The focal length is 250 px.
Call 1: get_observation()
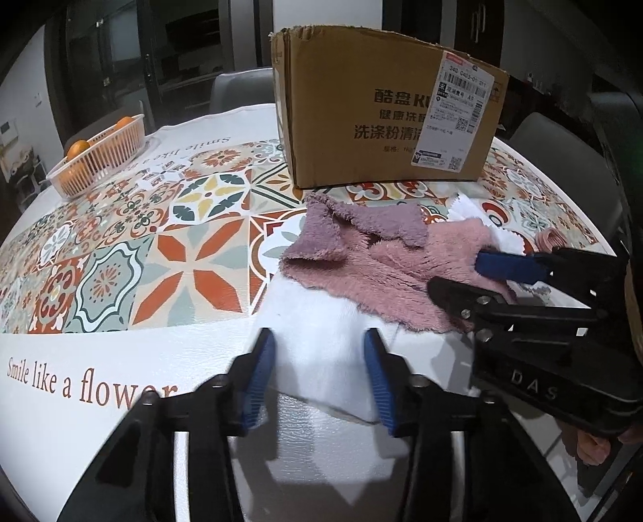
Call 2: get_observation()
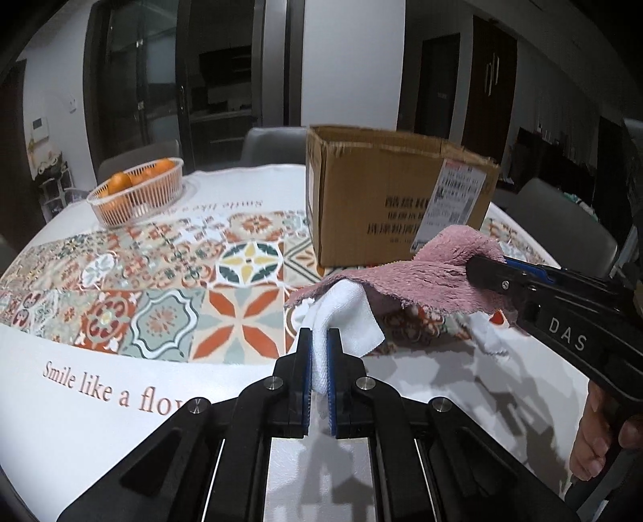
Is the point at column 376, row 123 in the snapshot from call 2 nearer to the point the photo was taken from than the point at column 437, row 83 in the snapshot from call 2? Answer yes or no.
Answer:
yes
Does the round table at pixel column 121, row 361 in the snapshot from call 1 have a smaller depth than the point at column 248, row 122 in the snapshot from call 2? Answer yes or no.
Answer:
yes
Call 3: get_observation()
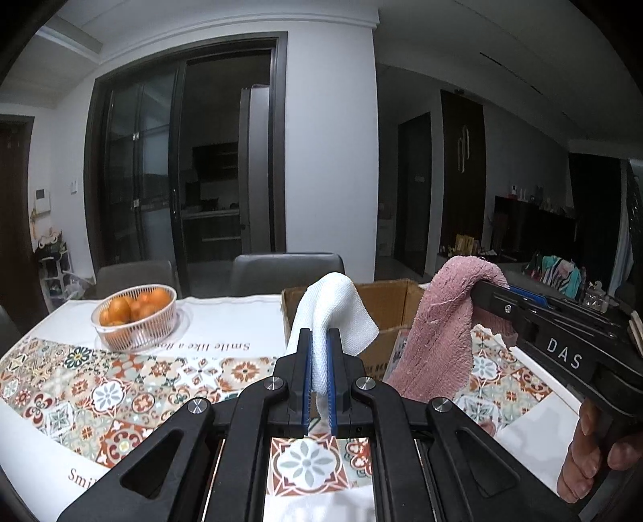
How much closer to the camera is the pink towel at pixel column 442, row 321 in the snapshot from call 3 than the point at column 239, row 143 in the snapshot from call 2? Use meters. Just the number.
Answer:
2.663
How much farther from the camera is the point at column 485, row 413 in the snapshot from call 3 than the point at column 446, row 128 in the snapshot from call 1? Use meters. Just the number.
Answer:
0.095
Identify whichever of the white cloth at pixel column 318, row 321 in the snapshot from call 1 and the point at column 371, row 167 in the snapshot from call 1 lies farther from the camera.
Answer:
point at column 371, row 167 in the snapshot from call 1
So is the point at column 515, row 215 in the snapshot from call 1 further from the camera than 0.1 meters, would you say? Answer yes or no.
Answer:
yes
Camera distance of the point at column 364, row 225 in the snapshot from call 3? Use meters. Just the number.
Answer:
1.541
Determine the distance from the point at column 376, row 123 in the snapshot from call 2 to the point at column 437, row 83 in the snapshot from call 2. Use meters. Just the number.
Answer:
2.031
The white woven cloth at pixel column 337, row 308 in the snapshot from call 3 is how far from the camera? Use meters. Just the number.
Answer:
0.135
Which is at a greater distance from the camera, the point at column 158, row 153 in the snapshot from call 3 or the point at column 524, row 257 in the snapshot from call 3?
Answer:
point at column 524, row 257 in the snapshot from call 3
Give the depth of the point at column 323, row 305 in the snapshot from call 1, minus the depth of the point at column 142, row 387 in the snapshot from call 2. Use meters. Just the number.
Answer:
-0.029
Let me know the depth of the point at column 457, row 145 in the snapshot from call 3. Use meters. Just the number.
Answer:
2.124
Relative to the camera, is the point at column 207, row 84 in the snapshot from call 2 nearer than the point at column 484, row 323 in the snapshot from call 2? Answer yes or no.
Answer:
no
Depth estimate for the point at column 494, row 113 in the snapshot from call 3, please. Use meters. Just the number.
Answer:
2.025
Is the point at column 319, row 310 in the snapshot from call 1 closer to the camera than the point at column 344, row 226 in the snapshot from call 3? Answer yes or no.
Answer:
yes
